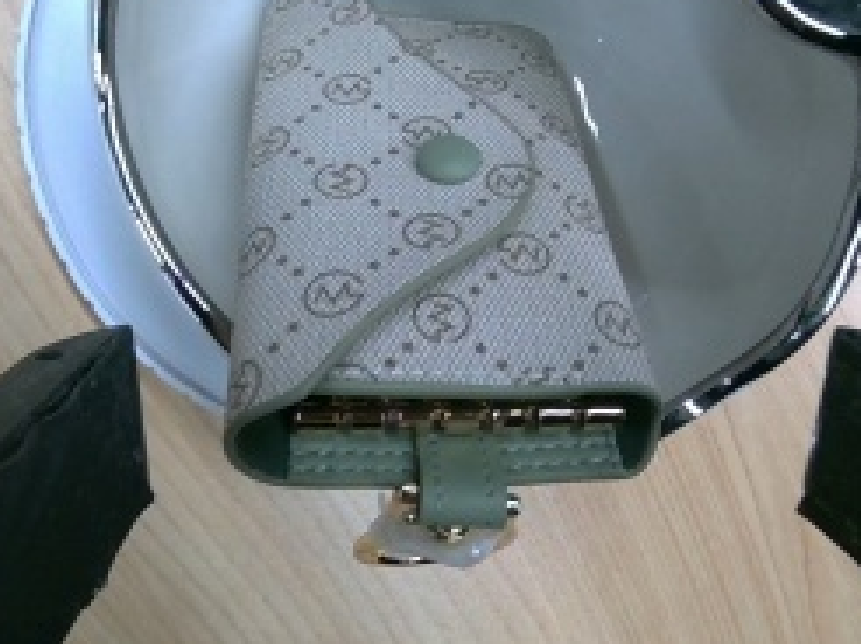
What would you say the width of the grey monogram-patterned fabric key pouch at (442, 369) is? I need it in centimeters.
I'd estimate 5.9cm.
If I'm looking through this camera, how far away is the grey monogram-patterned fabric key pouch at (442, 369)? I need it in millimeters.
That's 105mm.
